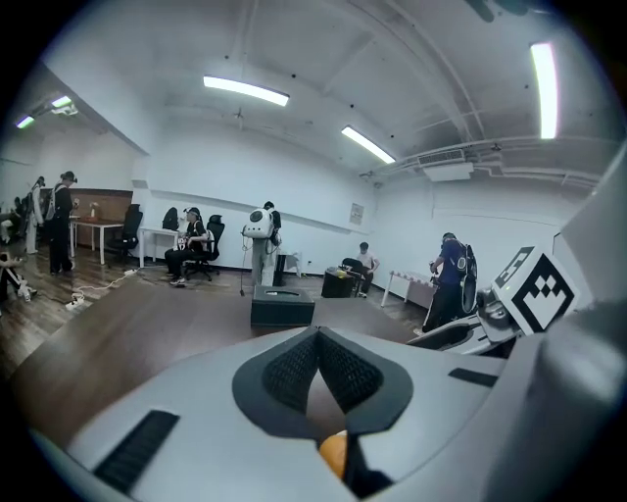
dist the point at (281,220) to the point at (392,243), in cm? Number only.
311.5
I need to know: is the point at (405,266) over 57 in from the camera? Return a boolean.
True
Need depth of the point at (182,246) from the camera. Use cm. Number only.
219.6
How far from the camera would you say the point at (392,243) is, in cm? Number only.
398.8
